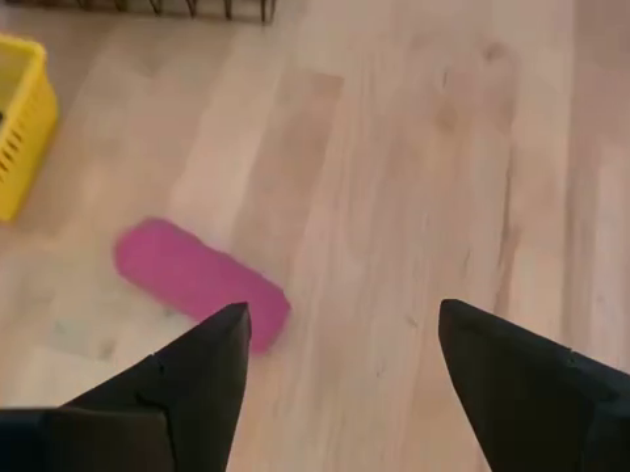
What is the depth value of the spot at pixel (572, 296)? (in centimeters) 29.4 centimeters.
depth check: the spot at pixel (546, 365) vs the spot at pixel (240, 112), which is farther The spot at pixel (240, 112).
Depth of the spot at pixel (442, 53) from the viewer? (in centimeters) 35.1 centimeters.
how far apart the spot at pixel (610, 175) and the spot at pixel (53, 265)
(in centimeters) 40.5 centimeters.
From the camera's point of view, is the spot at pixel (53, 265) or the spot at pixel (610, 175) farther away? The spot at pixel (610, 175).
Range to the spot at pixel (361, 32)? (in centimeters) 35.0 centimeters.
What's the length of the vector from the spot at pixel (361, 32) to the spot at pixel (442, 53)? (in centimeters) 6.9 centimeters.
